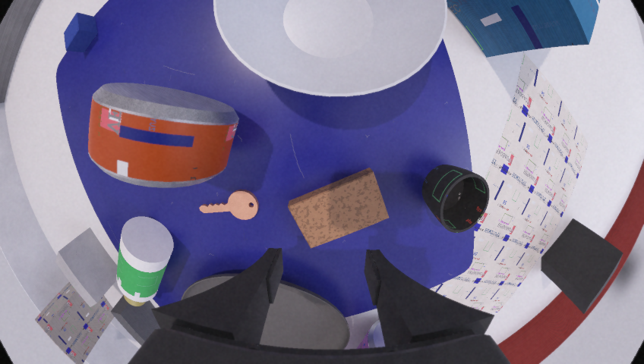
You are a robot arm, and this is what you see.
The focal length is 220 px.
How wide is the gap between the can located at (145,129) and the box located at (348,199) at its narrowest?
Around 0.050 m
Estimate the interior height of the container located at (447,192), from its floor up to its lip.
Around 0.028 m
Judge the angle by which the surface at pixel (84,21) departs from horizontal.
Around 90 degrees
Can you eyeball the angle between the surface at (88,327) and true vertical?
Around 0 degrees
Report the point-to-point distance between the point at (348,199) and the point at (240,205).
Around 0.078 m
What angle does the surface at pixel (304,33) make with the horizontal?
Around 0 degrees
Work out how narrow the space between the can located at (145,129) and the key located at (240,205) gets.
Around 0.030 m
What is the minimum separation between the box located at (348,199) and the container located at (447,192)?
Around 0.031 m
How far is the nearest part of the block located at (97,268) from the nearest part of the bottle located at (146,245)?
Around 0.032 m
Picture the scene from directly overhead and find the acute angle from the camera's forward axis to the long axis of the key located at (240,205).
Around 80 degrees
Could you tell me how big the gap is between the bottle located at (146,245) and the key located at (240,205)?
Around 0.045 m
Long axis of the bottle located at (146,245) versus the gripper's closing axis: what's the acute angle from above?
Around 52 degrees
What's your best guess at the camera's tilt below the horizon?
Around 71 degrees
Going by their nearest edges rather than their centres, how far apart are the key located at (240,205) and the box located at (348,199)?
Around 0.023 m
